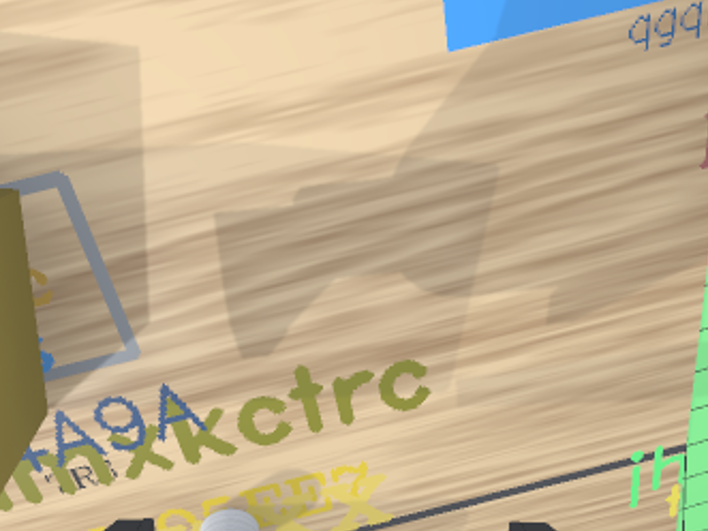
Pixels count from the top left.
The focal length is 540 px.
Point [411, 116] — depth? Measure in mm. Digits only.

140

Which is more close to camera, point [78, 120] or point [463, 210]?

point [78, 120]

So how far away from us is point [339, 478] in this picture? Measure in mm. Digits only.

172

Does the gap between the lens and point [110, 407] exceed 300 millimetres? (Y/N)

N.

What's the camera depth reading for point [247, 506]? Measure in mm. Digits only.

169

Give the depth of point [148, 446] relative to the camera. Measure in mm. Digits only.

155

